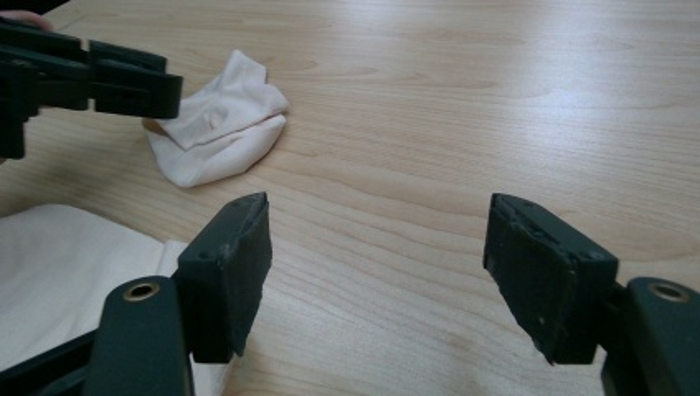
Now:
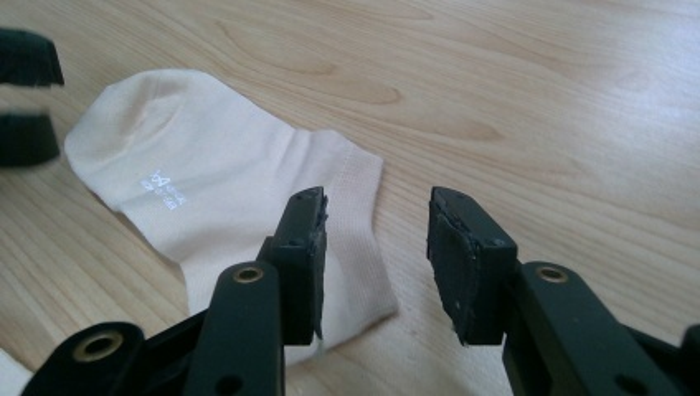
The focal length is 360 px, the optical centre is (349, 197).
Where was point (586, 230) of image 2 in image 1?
[425, 98]
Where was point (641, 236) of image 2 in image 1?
[452, 95]
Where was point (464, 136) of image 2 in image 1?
[356, 74]
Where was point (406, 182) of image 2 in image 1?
[326, 98]
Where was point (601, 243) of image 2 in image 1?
[433, 101]
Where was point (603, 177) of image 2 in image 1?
[432, 76]
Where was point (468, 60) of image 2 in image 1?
[354, 41]
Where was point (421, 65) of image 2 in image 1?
[327, 48]
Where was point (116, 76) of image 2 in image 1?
hidden
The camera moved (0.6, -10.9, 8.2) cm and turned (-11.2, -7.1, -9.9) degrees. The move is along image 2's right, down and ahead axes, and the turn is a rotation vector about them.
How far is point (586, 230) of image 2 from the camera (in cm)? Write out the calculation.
Same point in image 1: (425, 98)
Lens distortion: small
Without the rotation = (425, 98) rotated by (11.2, 7.1, 9.9) degrees = (505, 32)
Parallax in y = 32 - 230 = -198 px
Pixels from centre = 32 - 197 = -165 px
Depth = (focal length * move down - pixels from centre * move ahead) / parallax = (360 * (-10.9) - (-165) * 8.2) / (-198) = (-3924 - (-1353)) / (-198) = -2571 / (-198) = 13.0 cm
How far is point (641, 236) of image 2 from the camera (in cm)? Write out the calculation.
Same point in image 1: (452, 95)
Lens distortion: small
Without the rotation = (452, 95) rotated by (11.2, 7.1, 9.9) degrees = (537, 33)
Parallax in y = 33 - 236 = -203 px
Pixels from centre = 33 - 197 = -164 px
Depth = (focal length * move down - pixels from centre * move ahead) / parallax = (360 * (-10.9) - (-164) * 8.2) / (-203) = (-3924 - (-1344.8)) / (-203) = -2579.2 / (-203) = 12.7 cm
